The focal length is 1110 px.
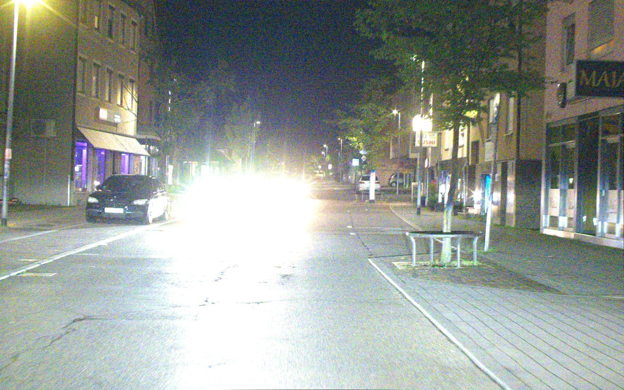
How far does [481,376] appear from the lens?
29.6 ft

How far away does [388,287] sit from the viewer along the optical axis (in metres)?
16.2

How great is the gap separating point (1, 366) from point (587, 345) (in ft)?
17.1

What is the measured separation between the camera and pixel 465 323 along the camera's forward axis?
11.9 metres

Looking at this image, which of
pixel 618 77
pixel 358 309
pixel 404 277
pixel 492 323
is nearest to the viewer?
pixel 492 323

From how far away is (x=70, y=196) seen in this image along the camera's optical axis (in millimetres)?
43908

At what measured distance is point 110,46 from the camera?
4772cm

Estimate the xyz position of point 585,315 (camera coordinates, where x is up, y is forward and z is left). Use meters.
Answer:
(-1.37, 12.40, -3.07)

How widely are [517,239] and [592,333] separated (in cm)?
1770

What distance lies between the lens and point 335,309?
44.0 ft

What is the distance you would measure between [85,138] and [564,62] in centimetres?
2174

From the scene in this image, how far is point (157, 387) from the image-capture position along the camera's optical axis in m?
8.35

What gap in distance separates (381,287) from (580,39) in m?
14.6

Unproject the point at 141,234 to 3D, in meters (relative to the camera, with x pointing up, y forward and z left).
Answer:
(-1.09, 27.93, 4.23)

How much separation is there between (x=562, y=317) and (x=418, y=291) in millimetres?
3215

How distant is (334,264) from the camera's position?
2026 cm

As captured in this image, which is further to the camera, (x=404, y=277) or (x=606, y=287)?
(x=404, y=277)

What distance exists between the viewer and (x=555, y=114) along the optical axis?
30.0 meters

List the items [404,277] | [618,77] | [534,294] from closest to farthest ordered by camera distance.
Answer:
1. [534,294]
2. [404,277]
3. [618,77]

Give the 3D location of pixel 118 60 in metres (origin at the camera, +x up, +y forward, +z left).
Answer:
(5.72, 49.19, 8.45)

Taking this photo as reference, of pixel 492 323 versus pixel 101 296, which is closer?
pixel 492 323

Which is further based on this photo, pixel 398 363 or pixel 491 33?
pixel 491 33

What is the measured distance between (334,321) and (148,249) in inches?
456
